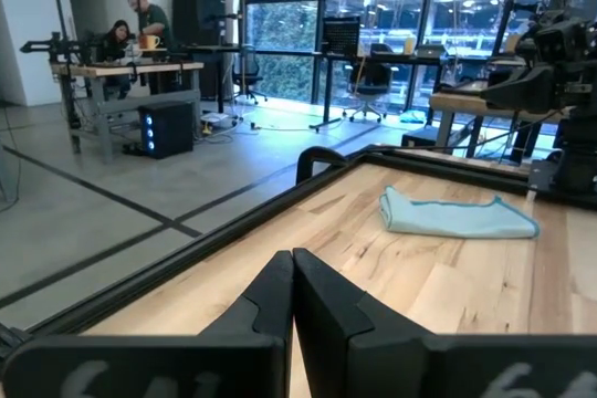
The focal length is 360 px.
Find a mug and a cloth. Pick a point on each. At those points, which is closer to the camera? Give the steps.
Mug: pixel (148, 40), depth ≈ 316.4 cm
Cloth: pixel (492, 220), depth ≈ 51.6 cm
Compare the depths: 51.6 < 316.4
Closer to the camera: cloth
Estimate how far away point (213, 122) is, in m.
4.076
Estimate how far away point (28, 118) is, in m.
4.627
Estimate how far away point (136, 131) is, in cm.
357.8
